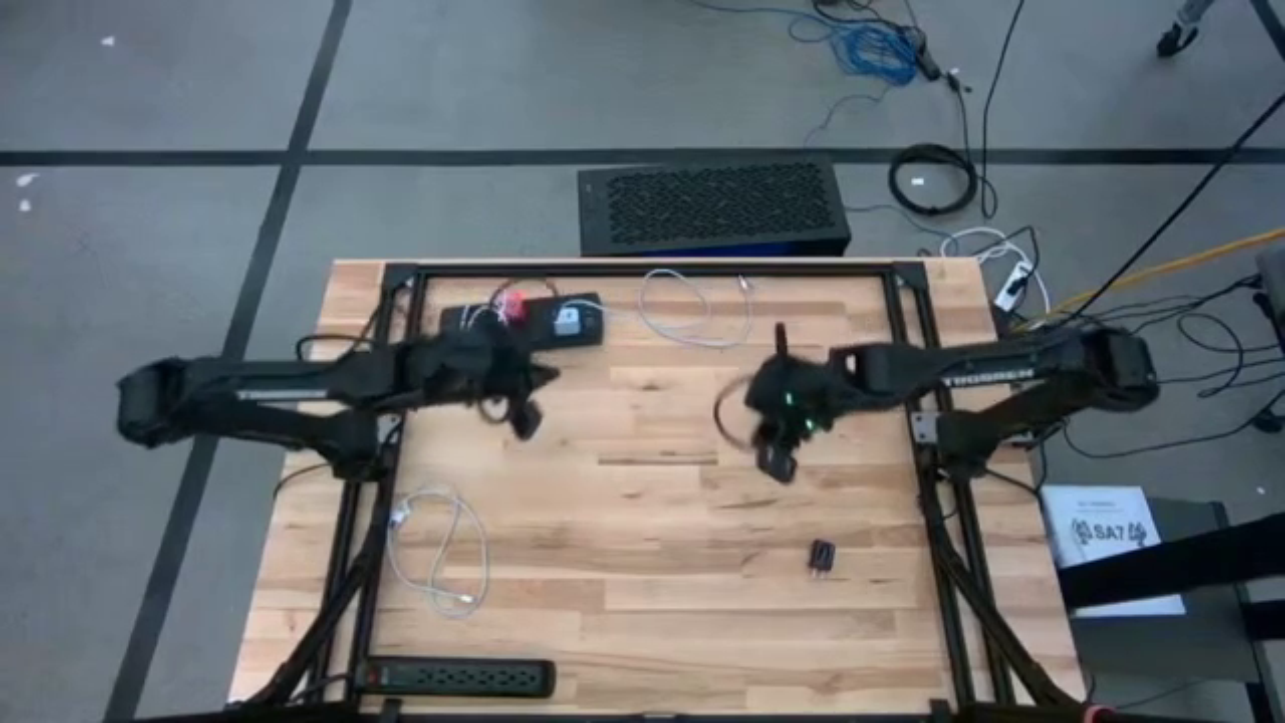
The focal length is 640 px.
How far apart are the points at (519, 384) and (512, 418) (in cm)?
4.6
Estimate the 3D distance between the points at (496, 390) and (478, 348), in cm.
10.7
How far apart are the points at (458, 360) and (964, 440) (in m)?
0.683
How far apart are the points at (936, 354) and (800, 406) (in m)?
0.178
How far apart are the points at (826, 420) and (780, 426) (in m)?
0.071
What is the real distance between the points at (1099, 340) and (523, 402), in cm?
67.9
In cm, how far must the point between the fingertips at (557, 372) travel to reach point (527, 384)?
8.1
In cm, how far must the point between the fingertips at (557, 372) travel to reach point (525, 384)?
8.4
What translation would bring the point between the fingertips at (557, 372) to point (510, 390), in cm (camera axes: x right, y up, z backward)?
-5.3, -2.3, 7.4
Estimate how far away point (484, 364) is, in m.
0.841
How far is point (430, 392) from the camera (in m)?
0.802
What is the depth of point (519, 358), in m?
0.830
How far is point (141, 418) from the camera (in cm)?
69.2
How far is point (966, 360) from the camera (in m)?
0.701
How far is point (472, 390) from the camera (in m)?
0.834
